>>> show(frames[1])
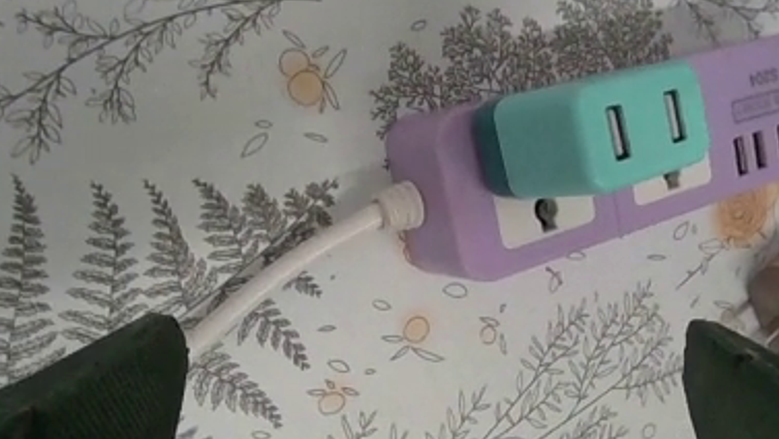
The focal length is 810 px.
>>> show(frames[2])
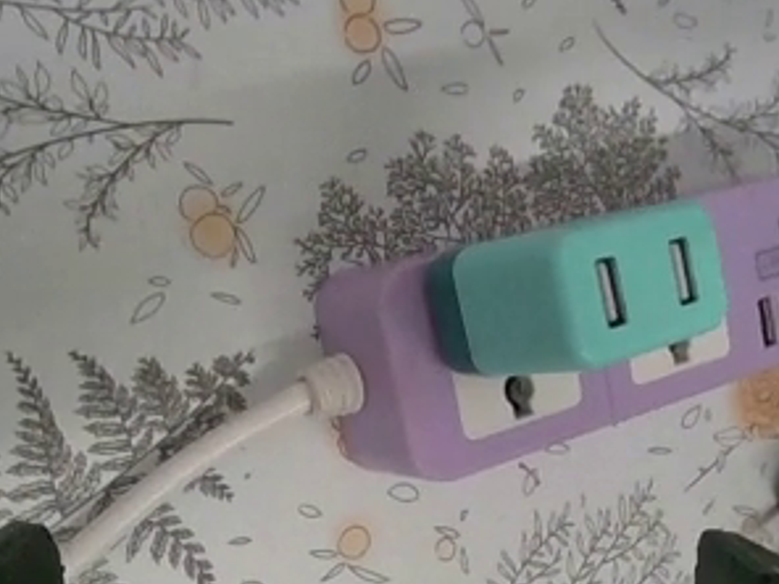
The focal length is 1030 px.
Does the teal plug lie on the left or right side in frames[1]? Right
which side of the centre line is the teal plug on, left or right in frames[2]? Right
